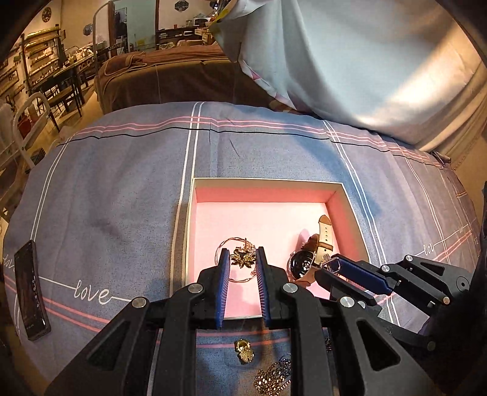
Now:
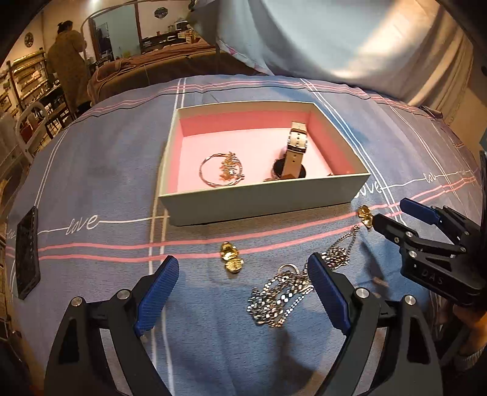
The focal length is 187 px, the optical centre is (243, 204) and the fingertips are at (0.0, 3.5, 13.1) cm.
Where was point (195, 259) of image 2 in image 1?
[213, 349]
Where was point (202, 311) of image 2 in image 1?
[219, 385]
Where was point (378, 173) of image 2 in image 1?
[382, 252]
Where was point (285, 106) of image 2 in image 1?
[312, 186]
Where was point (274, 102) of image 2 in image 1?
[301, 181]
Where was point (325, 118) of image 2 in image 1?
[347, 199]
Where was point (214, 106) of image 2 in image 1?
[235, 180]
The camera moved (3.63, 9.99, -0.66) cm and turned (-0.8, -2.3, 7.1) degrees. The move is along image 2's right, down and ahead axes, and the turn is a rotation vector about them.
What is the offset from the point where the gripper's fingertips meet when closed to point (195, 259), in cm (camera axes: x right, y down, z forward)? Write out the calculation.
In image 1: (213, 349)
Lens distortion: too large to triangulate
Estimated depth ≈ 15.9 cm
Right of the camera ≈ -4.3 cm
Down from the camera ≈ 4.9 cm
Offset = (right, down, depth) - fingertips = (-4.3, 4.9, 15.9) - (0.0, 3.5, 13.1) = (-4.3, 1.4, 2.8) cm
Would the fingertips close on that exact spot? no
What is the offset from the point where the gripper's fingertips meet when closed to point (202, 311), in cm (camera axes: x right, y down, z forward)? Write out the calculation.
In image 1: (219, 385)
Lens distortion: too large to triangulate
Estimated depth ≈ 13.2 cm
Right of the camera ≈ -3.3 cm
Down from the camera ≈ 8.7 cm
Offset = (right, down, depth) - fingertips = (-3.3, 8.7, 13.2) - (0.0, 3.5, 13.1) = (-3.3, 5.2, 0.1) cm
Would the fingertips close on that exact spot? no
